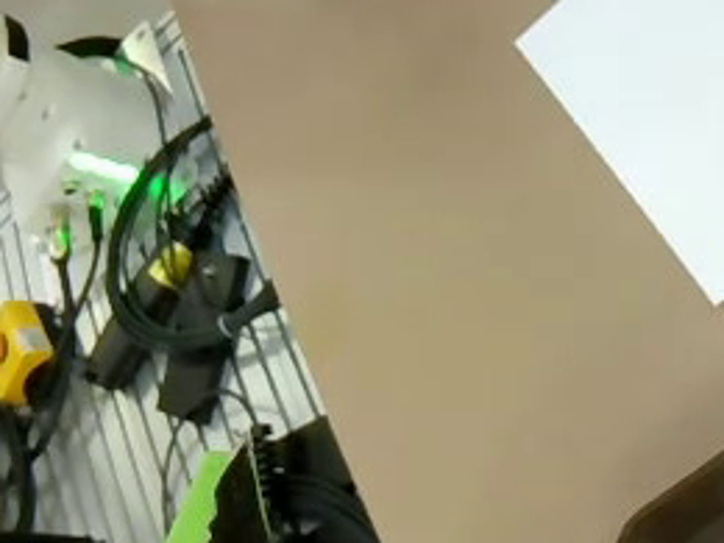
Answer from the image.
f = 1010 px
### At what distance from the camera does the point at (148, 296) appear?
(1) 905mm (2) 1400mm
(1) 905mm

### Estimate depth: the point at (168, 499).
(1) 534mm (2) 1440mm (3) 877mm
(3) 877mm

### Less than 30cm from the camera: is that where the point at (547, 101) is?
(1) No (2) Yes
(1) No

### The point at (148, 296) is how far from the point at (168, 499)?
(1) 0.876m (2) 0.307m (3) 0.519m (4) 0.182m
(4) 0.182m

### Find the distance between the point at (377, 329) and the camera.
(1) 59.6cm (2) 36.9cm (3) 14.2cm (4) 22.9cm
(1) 59.6cm

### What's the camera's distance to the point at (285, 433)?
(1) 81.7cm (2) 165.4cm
(1) 81.7cm

